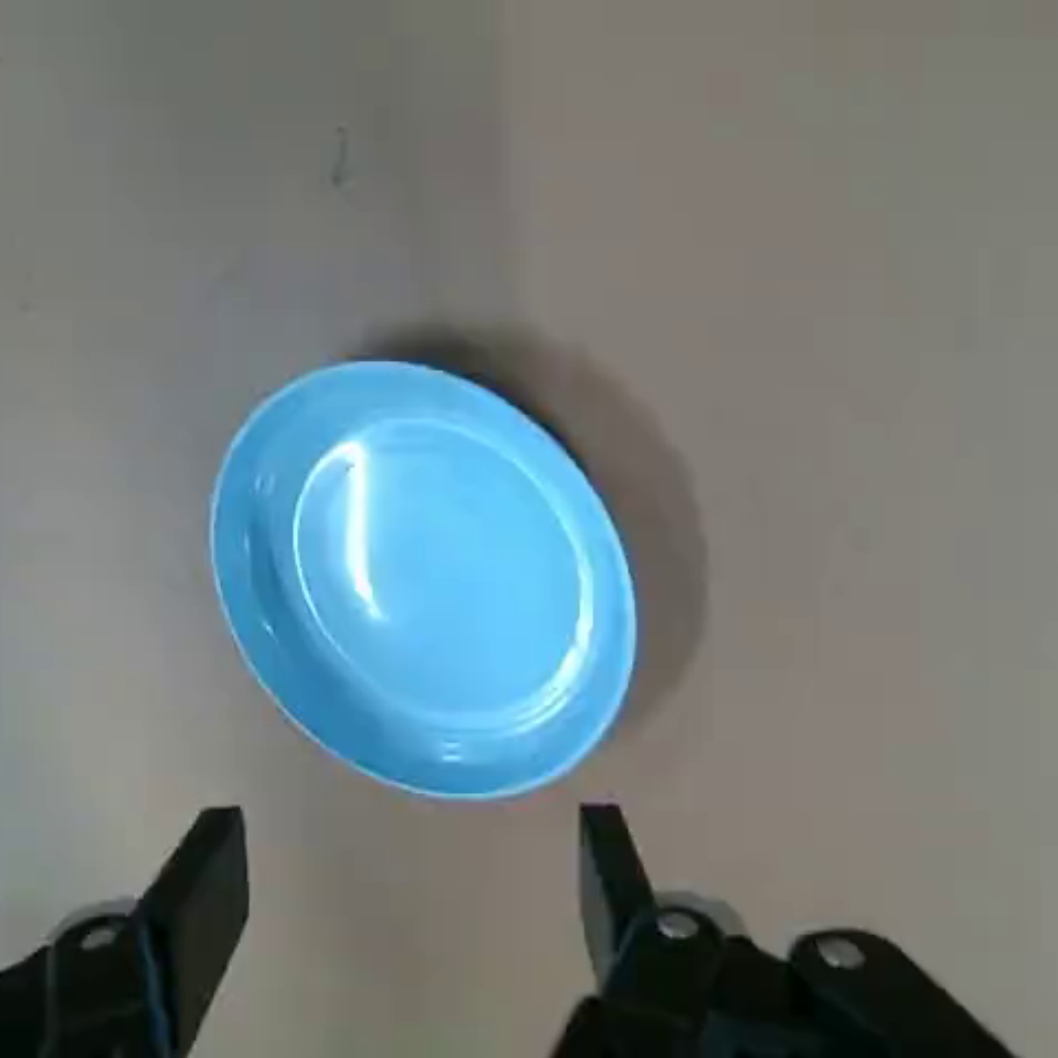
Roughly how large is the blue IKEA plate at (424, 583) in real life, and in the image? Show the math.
Real size ~ 19.7 cm
Opposite edges: (276, 392), (570, 767)
Size in the image = sqrt((570 - 276)**2 + (767 - 392)**2) = 477 px
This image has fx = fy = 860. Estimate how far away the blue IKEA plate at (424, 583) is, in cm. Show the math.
Distance from the camera = focal length * real size / size in the image = 860 * 19.7 / 477 = 35.5 cm
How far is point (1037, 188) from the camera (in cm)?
24.2
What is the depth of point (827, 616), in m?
0.308
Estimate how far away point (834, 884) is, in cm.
34.2
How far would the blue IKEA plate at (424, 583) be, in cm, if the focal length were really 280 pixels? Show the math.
Distance from the camera = focal length * real size / size in the image = 280 * 19.7 / 477 = 11.6 cm
